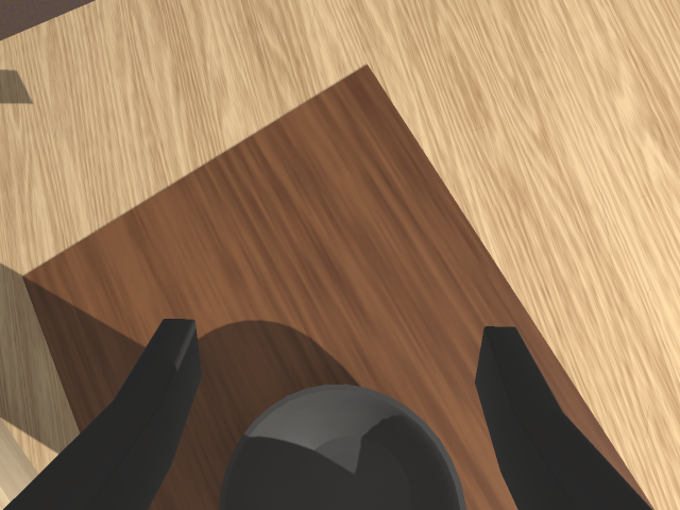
**Between the spot at column 139, row 111 and the spot at column 547, row 376, which is further from where the shot was taken? Answer in a sentence.**
Ranking the spot at column 547, row 376 and the spot at column 139, row 111 by depth, the farther comes out as the spot at column 139, row 111.

**Measured from the camera, is the bowl at column 340, row 457 farther than the spot at column 248, row 99? Yes or no?**
no

**Can you tell if the spot at column 414, row 226 is more than 60 cm away from the camera? Yes or no?**
no

**Depth of the spot at column 600, row 315 from the viewer? Answer in a sentence.**
The distance between the lens and the spot at column 600, row 315 is 31.4 cm.

**Tell me the distance from the viewpoint to the spot at column 289, row 147. Answer in a sentence.**
The distance from the camera to the spot at column 289, row 147 comes out to 37.3 cm.

**how far away is the spot at column 590, row 191 from the bowl at column 340, row 457
Answer in a sentence.**
The vector from the bowl at column 340, row 457 to the spot at column 590, row 191 has a length of 20.7 cm.

